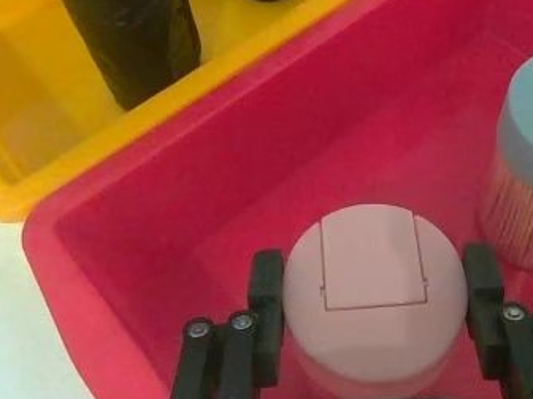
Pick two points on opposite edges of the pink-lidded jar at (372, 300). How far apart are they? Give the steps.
Physical size ≈ 4.6 cm
Endpoints: (284, 300), (467, 300)
Apparent size = 467 − 284 = 183 px
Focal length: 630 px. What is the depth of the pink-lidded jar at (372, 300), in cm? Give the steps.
Depth = focal length × physical size / apparent size = 630 × 4.6 / 183 = 15.8 cm
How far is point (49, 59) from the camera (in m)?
0.313
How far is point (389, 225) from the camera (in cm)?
16.5
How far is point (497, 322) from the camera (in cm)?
14.6
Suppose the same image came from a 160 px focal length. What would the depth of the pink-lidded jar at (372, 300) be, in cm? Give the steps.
Depth = focal length × physical size / apparent size = 160 × 4.6 / 183 = 4.0 cm
